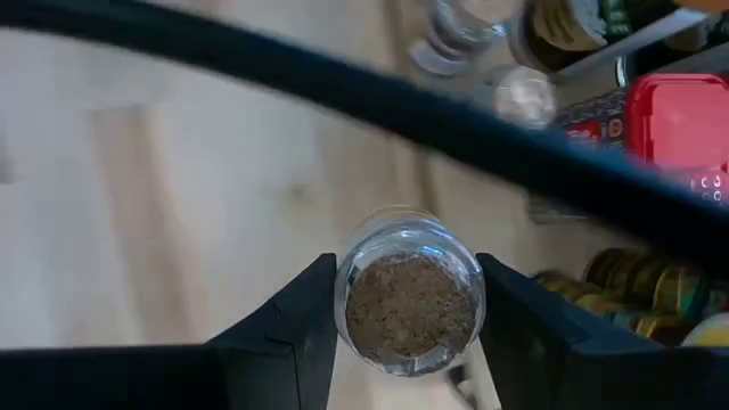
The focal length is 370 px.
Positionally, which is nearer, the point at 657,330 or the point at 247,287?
the point at 657,330

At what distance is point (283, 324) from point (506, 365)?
0.050m

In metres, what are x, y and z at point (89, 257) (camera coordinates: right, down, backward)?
(-0.169, 0.030, -0.219)

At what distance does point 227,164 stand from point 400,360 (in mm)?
188

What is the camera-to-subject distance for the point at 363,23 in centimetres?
25.1

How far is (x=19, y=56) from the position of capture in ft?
0.693

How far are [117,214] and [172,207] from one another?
0.031 metres

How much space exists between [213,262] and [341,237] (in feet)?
0.271

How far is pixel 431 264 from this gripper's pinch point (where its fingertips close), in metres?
0.023

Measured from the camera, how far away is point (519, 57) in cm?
22.4

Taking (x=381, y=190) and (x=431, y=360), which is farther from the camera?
(x=381, y=190)

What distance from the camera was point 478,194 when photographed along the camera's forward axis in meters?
0.221

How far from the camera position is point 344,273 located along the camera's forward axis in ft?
0.290

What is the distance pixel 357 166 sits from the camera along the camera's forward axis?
251 millimetres

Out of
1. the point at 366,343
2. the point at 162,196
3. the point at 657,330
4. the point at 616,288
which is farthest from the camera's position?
the point at 162,196

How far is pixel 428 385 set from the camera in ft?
0.864

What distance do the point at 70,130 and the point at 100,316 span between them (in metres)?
0.112

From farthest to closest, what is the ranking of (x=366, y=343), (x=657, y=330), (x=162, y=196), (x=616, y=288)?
(x=162, y=196) > (x=616, y=288) > (x=657, y=330) > (x=366, y=343)

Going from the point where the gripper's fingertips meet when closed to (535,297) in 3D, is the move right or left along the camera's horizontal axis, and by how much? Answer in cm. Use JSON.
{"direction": "right", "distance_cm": 2.3}

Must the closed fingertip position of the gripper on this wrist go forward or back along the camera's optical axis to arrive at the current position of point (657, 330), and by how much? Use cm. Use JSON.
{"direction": "forward", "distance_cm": 3.7}

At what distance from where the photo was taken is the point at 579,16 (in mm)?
178

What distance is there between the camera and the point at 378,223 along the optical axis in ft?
0.321

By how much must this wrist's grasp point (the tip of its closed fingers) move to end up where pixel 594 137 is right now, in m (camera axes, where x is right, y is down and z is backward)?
(0.099, -0.053, -0.070)

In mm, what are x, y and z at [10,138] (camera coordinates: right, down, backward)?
(-207, -40, -210)

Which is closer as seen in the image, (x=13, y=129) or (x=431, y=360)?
(x=431, y=360)

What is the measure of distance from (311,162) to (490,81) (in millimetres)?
123

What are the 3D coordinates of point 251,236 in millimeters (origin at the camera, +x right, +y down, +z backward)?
(-77, 19, -238)
